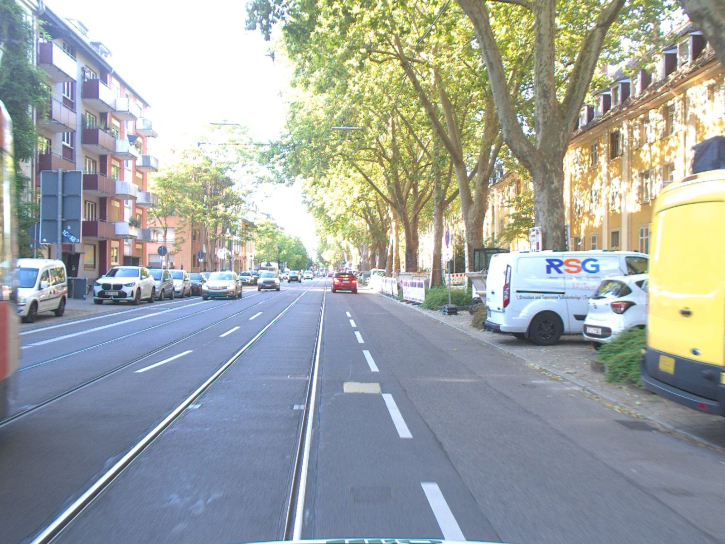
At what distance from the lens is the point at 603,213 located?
4661 centimetres

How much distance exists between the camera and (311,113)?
48807 mm

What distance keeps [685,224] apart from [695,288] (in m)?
0.64

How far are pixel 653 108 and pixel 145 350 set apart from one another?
33951 mm

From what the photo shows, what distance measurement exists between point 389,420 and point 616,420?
2538 mm

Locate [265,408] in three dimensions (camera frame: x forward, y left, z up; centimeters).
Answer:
(796, 106, -142)

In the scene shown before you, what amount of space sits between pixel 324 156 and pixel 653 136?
69.5 ft

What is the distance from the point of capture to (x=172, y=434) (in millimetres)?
6628

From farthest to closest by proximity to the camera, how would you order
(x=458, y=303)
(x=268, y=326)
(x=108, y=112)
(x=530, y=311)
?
1. (x=108, y=112)
2. (x=458, y=303)
3. (x=268, y=326)
4. (x=530, y=311)

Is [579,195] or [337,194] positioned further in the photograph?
[337,194]

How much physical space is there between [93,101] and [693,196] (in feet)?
148

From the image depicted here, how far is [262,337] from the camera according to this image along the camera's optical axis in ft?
53.8

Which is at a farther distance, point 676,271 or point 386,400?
point 386,400

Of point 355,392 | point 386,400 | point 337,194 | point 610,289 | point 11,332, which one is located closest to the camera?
point 11,332

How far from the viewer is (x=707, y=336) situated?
6.66m

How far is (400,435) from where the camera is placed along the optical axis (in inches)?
270

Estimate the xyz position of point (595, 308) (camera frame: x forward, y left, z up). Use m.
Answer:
(13.84, -4.37, -0.65)

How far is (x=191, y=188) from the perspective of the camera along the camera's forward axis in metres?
72.0

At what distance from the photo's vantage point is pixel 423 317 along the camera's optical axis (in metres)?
25.1

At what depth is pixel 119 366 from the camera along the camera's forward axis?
11454mm

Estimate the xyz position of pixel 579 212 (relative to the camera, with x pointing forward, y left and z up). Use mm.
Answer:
(50879, -14973, 3891)

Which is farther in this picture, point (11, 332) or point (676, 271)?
point (676, 271)

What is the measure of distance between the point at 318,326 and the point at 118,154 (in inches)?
1416
